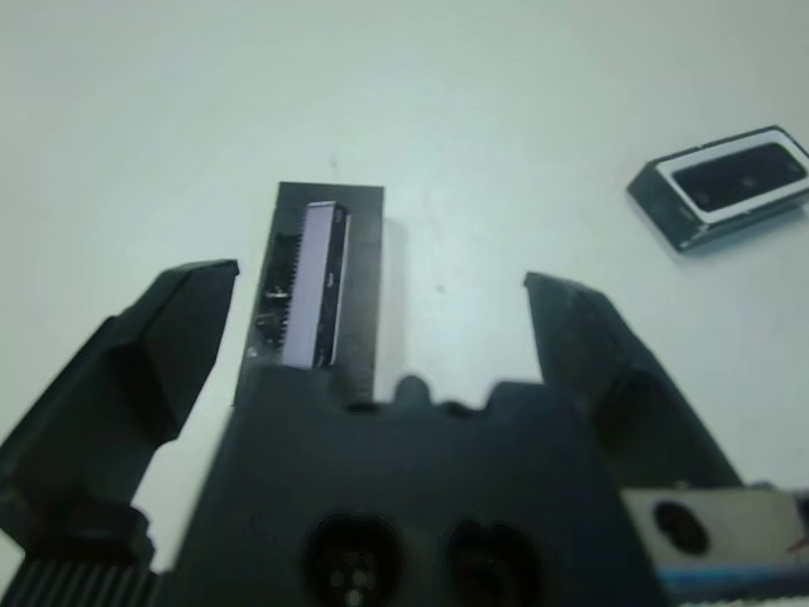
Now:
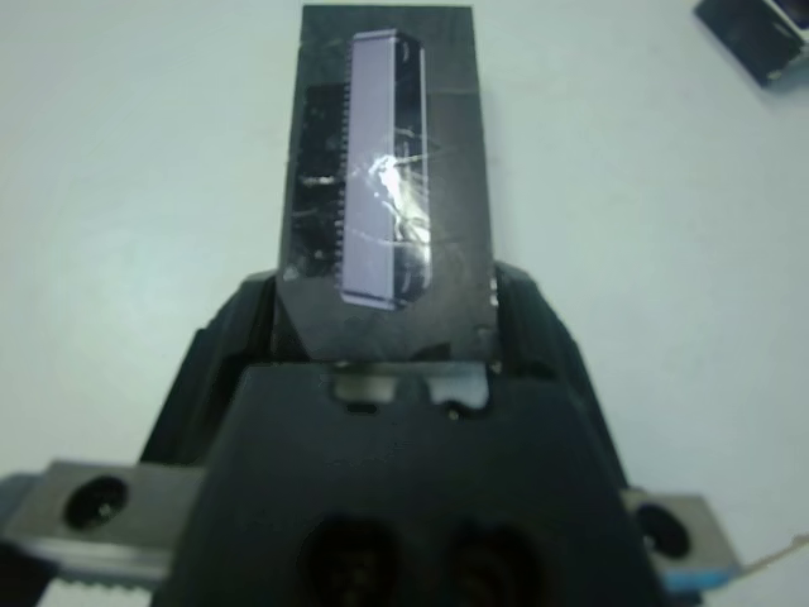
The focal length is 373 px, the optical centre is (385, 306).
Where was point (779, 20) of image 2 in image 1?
[684, 205]
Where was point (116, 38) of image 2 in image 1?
[218, 180]
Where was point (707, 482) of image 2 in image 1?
hidden
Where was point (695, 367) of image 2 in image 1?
hidden
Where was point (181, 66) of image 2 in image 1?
[254, 203]
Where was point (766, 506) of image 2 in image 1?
hidden
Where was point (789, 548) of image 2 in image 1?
out of view
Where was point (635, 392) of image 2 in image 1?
hidden
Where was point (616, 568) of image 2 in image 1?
on the gripper
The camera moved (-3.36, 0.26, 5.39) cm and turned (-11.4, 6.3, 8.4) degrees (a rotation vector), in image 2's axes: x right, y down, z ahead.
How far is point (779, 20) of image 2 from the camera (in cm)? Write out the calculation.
Same point in image 1: (684, 205)
Lens distortion: too large to triangulate
Depth ≈ 13.3 cm
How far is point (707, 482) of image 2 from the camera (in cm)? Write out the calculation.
Same point in image 1: hidden, so can't triangulate
Depth ≈ 10.5 cm
